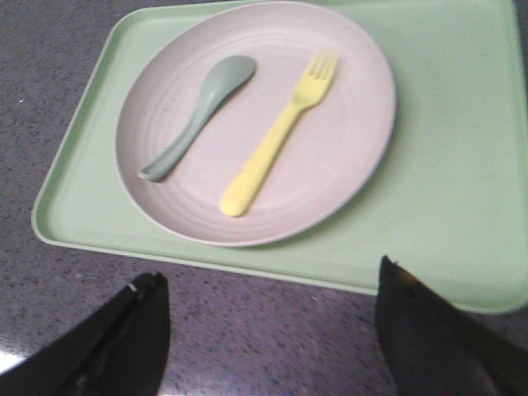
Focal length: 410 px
What move in the plane at right angles to the fingers makes the tool tip face the spoon near <233, 70> head-on?
(a) right 0.029m, up 0.042m
(b) left 0.029m, down 0.042m
(c) left 0.029m, up 0.042m
(d) right 0.029m, down 0.042m
c

How far should the hand move laterally to line up with the fork near <312, 87>?
(a) right 0.038m
(b) left 0.038m
a

Is the spoon near <233, 70> still farther away than 0.7m along the line the tool tip is pointing?
(a) No
(b) Yes
a

gripper to the plate near <334, 148>: go left or go right?
(a) left
(b) right
b

How much more forward travel do the fingers need to be level with the fork near <312, 87>?
(a) 0.115m
(b) 0.254m
(c) 0.377m
(d) 0.171m
b

